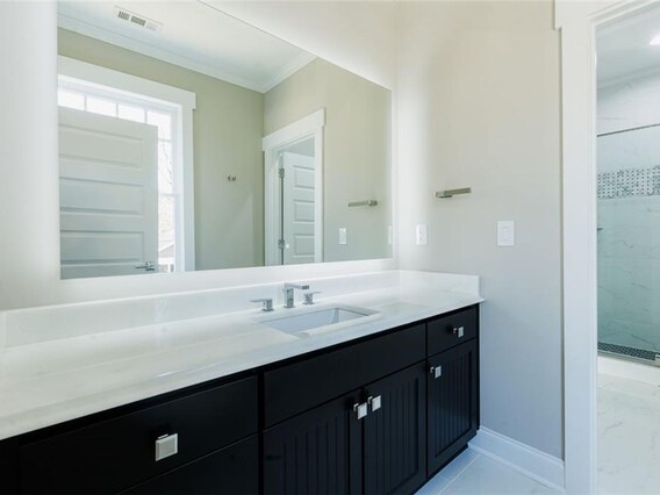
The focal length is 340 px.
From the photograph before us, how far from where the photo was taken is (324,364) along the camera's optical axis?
3.43ft

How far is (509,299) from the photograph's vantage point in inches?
64.9

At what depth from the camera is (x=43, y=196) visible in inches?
42.8

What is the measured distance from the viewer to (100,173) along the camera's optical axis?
1183 mm

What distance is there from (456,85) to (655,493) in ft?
7.00

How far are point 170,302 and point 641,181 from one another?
3787mm

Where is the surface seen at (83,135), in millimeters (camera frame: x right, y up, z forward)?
(-803, 366, 1147)

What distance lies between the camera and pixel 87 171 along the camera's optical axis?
116 cm

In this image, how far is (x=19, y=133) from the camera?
3.44ft

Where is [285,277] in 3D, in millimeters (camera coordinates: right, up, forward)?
(-213, -144, 1658)

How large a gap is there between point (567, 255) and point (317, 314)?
1127mm

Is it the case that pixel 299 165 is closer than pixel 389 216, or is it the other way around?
pixel 299 165

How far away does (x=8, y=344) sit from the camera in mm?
980

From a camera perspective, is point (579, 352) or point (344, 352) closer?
point (344, 352)

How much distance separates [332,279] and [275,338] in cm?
77

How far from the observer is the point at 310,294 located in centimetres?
156

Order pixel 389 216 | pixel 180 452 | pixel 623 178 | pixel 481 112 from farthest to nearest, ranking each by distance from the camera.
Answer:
pixel 623 178, pixel 389 216, pixel 481 112, pixel 180 452

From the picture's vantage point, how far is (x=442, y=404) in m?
1.48

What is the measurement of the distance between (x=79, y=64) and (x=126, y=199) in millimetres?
444

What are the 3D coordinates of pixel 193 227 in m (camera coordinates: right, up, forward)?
(-0.54, 0.08, 1.39)

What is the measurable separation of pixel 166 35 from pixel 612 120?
11.9ft

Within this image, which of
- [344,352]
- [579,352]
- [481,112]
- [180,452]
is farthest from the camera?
[481,112]
